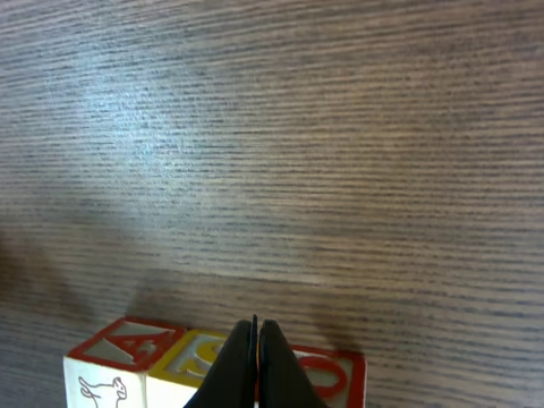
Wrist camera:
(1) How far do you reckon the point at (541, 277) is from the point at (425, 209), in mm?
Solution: About 33 mm.
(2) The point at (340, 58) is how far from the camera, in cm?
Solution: 10.3 cm.
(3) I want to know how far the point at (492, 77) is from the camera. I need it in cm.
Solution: 9.3 cm or so.
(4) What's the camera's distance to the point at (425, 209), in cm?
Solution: The camera is 10.2 cm from the point at (425, 209).
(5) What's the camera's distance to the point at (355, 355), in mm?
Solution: 114 mm.
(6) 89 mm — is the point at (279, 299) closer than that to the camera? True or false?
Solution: false
